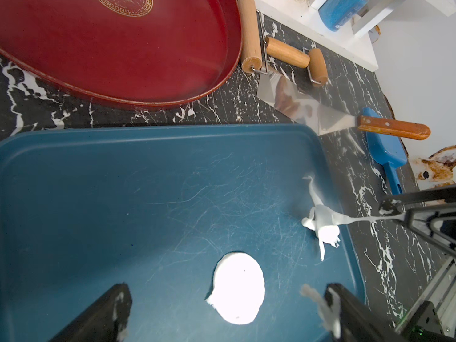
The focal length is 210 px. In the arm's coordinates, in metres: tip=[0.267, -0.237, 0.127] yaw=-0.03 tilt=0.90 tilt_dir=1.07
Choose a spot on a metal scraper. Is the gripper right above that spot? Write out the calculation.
Metal scraper: at (300, 103)
Where the gripper would land: (168, 272)
Error right in the image ≈ 0.202 m
Error up in the image ≈ 0.238 m
Image right, in the arm's axes = (cos(yaw), sin(yaw)) = (cos(-0.03), sin(-0.03)) = (1.000, -0.030)
Image up, in the arm's axes = (-sin(yaw), cos(yaw)) = (0.030, 1.000)
Move = error right × image right + error up × image up = 0.202 × (1.000, -0.030) + 0.238 × (0.030, 1.000) = (0.209, 0.232) m
Target = tip + move = (0.267, -0.237) + (0.209, 0.232) = (0.476, -0.005) m
Distance to move = √(0.209² + 0.232²) = 0.312 m
Lined up (within 0.02 m)? 0.312 ≥ 0.02, so no
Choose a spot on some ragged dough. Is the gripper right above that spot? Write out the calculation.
Ragged dough: at (324, 224)
Where the gripper would land: (168, 272)
Error right in the image ≈ 0.198 m
Error up in the image ≈ 0.047 m
Image right, in the arm's axes = (cos(yaw), sin(yaw)) = (cos(-0.03), sin(-0.03)) = (1.000, -0.030)
Image up, in the arm's axes = (-sin(yaw), cos(yaw)) = (0.030, 1.000)
Move = error right × image right + error up × image up = 0.198 × (1.000, -0.030) + 0.047 × (0.030, 1.000) = (0.199, 0.041) m
Target = tip + move = (0.267, -0.237) + (0.199, 0.041) = (0.466, -0.196) m
Distance to move = √(0.199² + 0.041²) = 0.203 m
Lined up (within 0.02 m)? 0.203 ≥ 0.02, so no
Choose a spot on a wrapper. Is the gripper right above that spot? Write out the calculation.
Wrapper: at (238, 289)
Where the gripper would land: (168, 272)
Error right in the image ≈ 0.071 m
Error up in the image ≈ -0.018 m
Image right, in the arm's axes = (cos(yaw), sin(yaw)) = (cos(-0.03), sin(-0.03)) = (1.000, -0.030)
Image up, in the arm's axes = (-sin(yaw), cos(yaw)) = (0.030, 1.000)
Move = error right × image right + error up × image up = 0.071 × (1.000, -0.030) + (-0.018) × (0.030, 1.000) = (0.070, -0.020) m
Target = tip + move = (0.267, -0.237) + (0.070, -0.020) = (0.337, -0.257) m
Distance to move = √(0.070² + (-0.020)²) = 0.073 m
Lined up (within 0.02 m)? 0.073 ≥ 0.02, so no
